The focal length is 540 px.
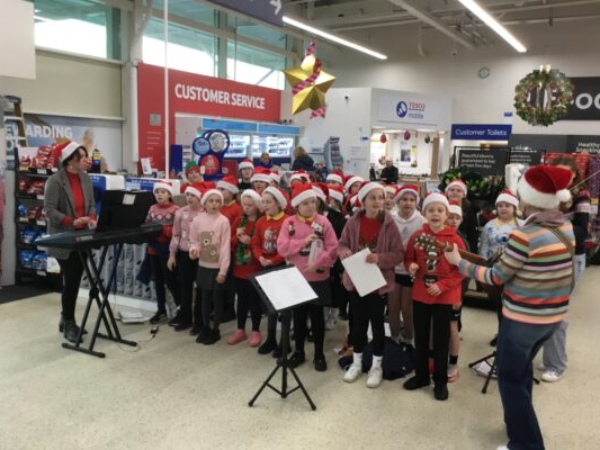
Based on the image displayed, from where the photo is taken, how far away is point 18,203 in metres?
6.14

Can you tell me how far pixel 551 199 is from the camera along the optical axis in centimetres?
271

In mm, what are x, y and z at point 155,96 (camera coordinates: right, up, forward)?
(-2839, 2539, 10591)

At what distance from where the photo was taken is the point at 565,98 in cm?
738

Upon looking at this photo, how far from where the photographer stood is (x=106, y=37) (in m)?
10.2

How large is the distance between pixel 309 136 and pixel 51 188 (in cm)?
988

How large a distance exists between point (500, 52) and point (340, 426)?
14.6 meters

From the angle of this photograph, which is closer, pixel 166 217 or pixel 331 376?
pixel 331 376

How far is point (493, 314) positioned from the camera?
5.81 m

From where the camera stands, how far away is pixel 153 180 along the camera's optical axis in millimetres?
5848

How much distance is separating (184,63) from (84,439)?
10.7 m

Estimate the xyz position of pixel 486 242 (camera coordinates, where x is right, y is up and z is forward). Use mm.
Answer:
(1603, -150, 4640)

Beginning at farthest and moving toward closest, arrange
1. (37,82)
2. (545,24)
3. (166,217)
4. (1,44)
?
(545,24) > (37,82) > (1,44) > (166,217)

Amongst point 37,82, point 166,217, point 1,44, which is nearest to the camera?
point 166,217

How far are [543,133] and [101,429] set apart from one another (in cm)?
1423

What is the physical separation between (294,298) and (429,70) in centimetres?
1442

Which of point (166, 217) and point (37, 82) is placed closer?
point (166, 217)

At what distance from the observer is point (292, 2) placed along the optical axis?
46.1ft

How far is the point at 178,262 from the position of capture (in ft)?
16.2

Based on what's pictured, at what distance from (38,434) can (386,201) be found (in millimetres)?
3162

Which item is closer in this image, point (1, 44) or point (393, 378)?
point (393, 378)

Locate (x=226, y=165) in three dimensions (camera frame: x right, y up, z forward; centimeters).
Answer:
(-125, 101, 922)

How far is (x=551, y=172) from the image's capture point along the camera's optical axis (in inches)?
106
